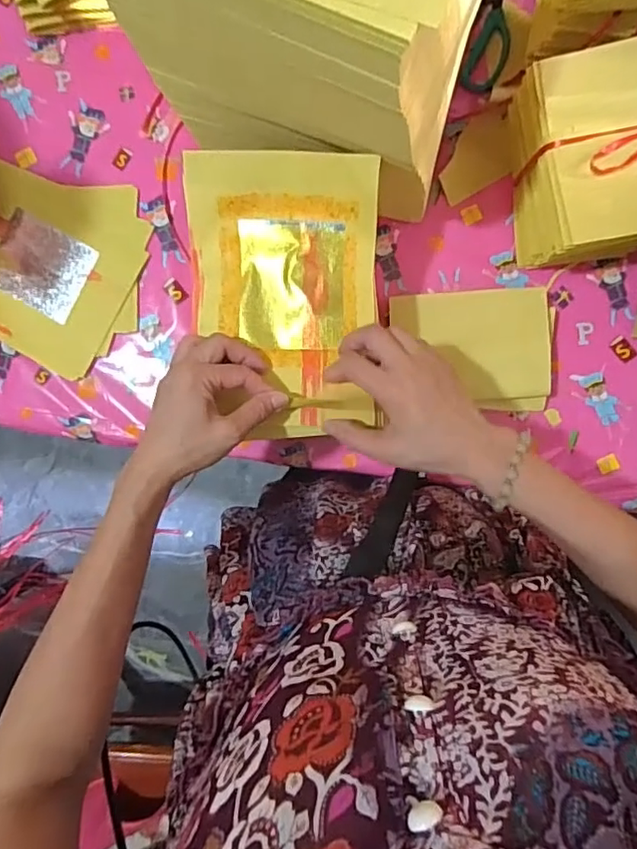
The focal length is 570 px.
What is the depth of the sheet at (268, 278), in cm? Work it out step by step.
Edge pixels: (280, 150), (280, 439)
True size ≈ 24.3 cm
Apparent size = 439 - 150 = 289 px
Distance = focal length * true size / apparent size = 570 * 24.3 / 289 = 47.9 cm
